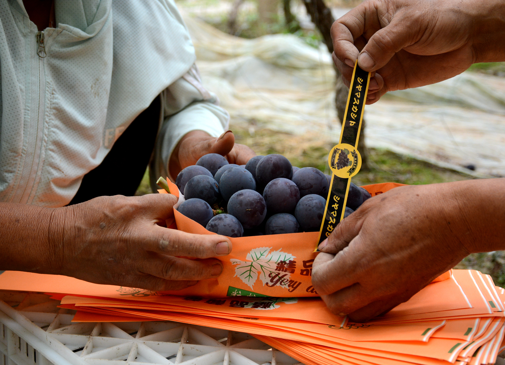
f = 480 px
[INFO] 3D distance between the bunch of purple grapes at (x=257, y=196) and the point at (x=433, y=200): 14 centimeters
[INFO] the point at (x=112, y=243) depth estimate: 40 centimeters
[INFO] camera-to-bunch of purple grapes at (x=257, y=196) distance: 41 centimeters
